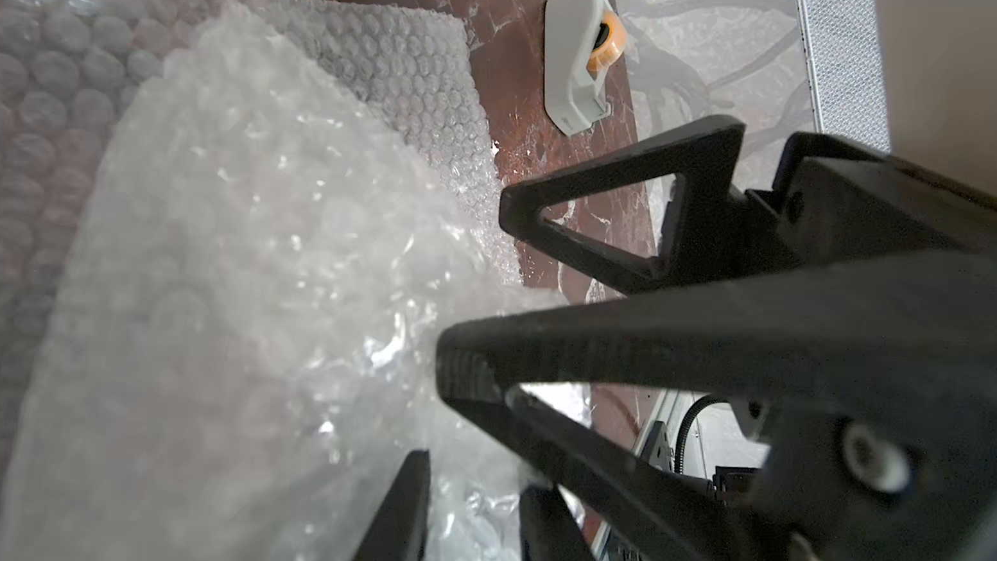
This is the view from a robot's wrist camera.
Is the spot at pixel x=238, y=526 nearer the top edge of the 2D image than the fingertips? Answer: no
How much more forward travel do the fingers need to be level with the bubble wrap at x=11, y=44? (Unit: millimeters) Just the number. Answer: 58
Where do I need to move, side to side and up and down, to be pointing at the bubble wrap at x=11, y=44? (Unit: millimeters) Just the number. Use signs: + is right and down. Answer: (-120, -77)
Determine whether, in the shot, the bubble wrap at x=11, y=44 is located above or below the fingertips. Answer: above
